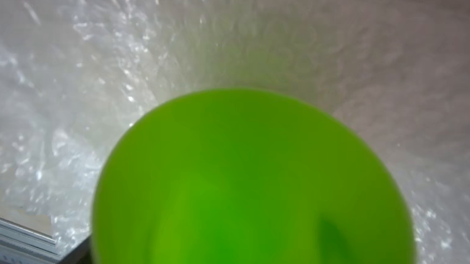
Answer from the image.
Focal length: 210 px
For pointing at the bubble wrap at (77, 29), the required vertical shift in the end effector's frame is up.
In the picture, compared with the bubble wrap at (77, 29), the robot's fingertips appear lower.
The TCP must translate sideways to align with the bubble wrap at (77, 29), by 7 centimetres left.
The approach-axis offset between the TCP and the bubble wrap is 4 centimetres.
